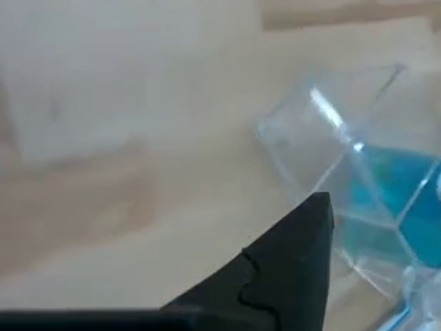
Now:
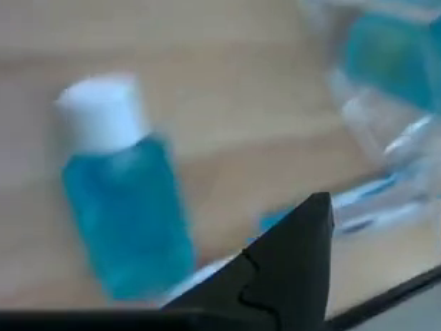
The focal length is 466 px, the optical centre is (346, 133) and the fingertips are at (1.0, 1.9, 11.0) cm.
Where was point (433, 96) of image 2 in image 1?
[412, 258]
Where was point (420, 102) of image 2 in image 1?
[404, 261]
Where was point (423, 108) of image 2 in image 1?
[407, 264]
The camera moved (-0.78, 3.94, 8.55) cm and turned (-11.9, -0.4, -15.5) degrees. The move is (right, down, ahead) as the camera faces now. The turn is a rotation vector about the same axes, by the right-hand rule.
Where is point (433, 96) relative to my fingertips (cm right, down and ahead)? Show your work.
Same point in image 1: (412, 258)
Lens distortion: small
Without the rotation = (412, 258) rotated by (11.9, 0.4, 15.5) degrees = (391, 172)
Disparity in y = 172 − 96 = 76 px
Pixels from centre = 172 − 133 = 39 px
Depth = (focal length × move down − pixels from centre × move ahead) / disparity = (466 × 3.94 − 39 × 8.55) / 76 = (1836.04 − 333.45) / 76 = 1502.59 / 76 = 19.8 cm
Right of the camera = (x − centre x) × depth / focal length = (433 − 346) × 19.8 / 466 = 3.7 cm
Down from the camera = (y − centre y) × depth / focal length = (96 − 133) × 19.8 / 466 = -1.6 cm
Offset = (right, down, depth) − fingertips = (3.7, -1.6, 19.8) − (1.0, 1.9, 11.0) = (2.7, -3.5, 8.8) cm
Between the fingers? no
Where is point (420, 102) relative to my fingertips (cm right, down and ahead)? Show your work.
Same point in image 1: (404, 261)
Lens distortion: small
Without the rotation = (404, 261) rotated by (11.9, 0.4, 15.5) degrees = (383, 173)
Disparity in y = 173 − 102 = 71 px
Pixels from centre = 173 − 133 = 40 px
Depth = (focal length × move down − pixels from centre × move ahead) / disparity = (466 × 3.94 − 40 × 8.55) / 71 = (1836.04 − 342) / 71 = 1494.04 / 71 = 21.0 cm
Right of the camera = (x − centre x) × depth / focal length = (420 − 346) × 21.0 / 466 = 3.3 cm
Down from the camera = (y − centre y) × depth / focal length = (102 − 133) × 21.0 / 466 = -1.4 cm
Offset = (right, down, depth) − fingertips = (3.3, -1.4, 21.0) − (1.0, 1.9, 11.0) = (2.3, -3.3, 10.0) cm
Between the fingers? no
